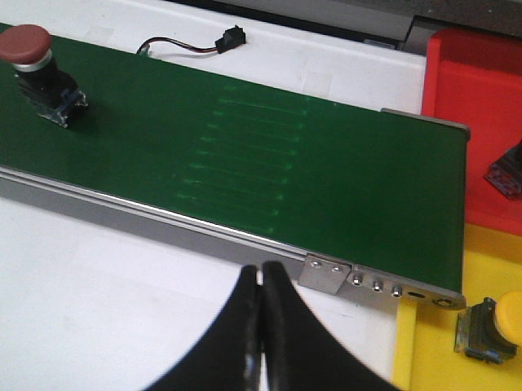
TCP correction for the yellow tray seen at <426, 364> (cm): 12.9 right, 17.3 down
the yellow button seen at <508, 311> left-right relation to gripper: right
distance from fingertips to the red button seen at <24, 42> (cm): 26.7
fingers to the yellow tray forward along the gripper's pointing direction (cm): 15.3
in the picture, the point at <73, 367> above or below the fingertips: below
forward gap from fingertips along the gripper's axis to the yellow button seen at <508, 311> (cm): 12.3
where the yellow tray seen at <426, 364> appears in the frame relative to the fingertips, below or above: below
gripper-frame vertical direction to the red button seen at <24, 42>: up
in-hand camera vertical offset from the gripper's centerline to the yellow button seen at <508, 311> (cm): 10.0 down
